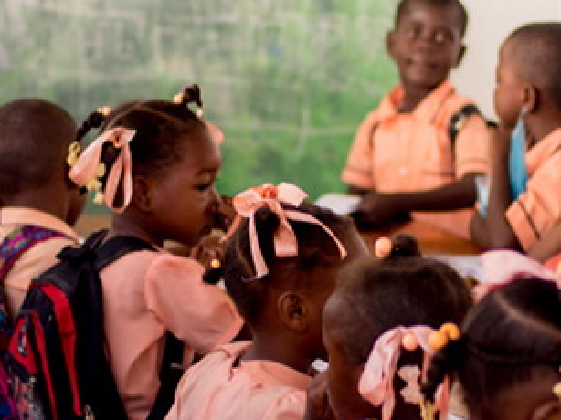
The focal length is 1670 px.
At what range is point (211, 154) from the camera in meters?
3.06

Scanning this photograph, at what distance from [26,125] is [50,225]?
0.72 ft

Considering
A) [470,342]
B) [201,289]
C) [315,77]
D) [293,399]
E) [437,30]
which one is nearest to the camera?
[470,342]

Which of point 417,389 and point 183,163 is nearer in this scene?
point 417,389

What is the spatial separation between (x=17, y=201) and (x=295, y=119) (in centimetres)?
255

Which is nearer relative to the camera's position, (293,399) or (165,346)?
(293,399)

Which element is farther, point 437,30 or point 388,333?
point 437,30

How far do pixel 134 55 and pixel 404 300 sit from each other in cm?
362

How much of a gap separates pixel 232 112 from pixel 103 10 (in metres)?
0.59

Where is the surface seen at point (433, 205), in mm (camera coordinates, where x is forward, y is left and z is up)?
(4664, -428, 13)

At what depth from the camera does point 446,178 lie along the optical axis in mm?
4920

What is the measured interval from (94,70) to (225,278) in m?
3.16

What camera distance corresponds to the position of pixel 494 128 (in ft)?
15.4

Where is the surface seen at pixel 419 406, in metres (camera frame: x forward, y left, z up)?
(2.18, -0.18, -0.26)

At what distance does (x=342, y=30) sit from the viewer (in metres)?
5.95

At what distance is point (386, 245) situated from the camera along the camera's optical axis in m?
2.33

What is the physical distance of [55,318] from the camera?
2.92 metres

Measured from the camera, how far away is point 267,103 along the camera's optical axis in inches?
233

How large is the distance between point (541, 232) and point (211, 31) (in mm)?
1959

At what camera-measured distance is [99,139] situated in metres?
2.97

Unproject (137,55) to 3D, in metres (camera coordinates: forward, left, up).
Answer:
(5.72, 0.49, 0.53)

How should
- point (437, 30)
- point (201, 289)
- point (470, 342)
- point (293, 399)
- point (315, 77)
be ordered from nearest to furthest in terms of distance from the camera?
1. point (470, 342)
2. point (293, 399)
3. point (201, 289)
4. point (437, 30)
5. point (315, 77)

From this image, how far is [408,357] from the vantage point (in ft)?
6.98
